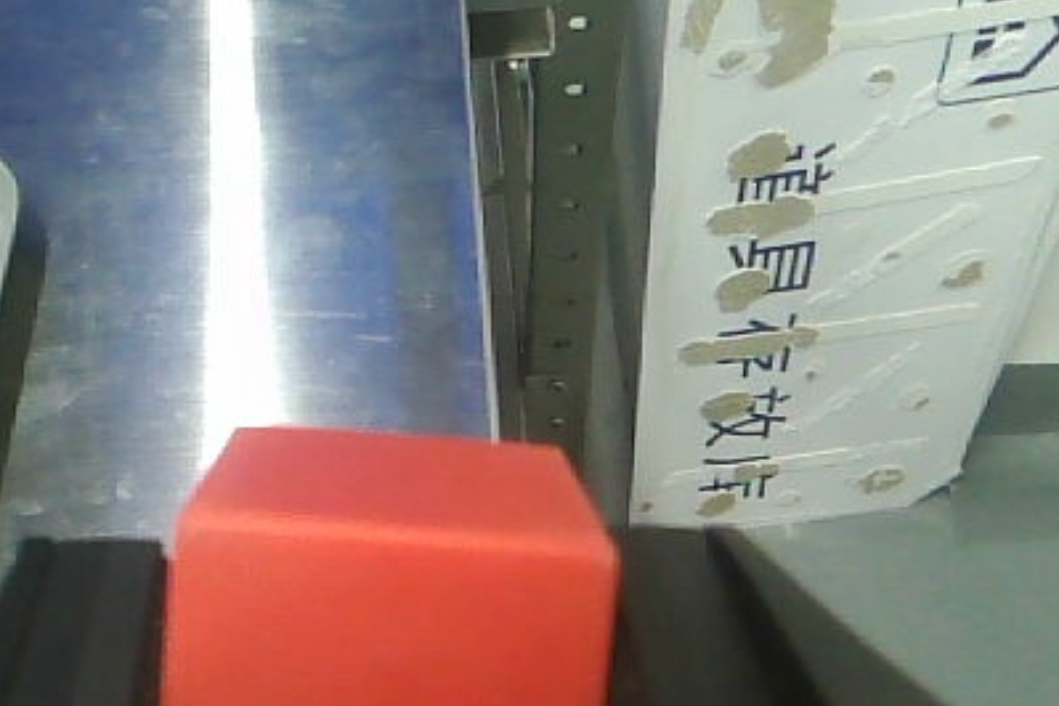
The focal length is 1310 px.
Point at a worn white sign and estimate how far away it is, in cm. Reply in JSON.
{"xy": [879, 208], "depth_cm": 91.7}
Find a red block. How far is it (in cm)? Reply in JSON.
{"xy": [394, 696], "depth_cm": 9.4}
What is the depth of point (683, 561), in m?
0.106
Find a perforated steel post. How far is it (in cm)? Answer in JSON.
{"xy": [593, 75], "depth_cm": 75.7}
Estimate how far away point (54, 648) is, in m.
0.095
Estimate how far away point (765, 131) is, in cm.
85.3
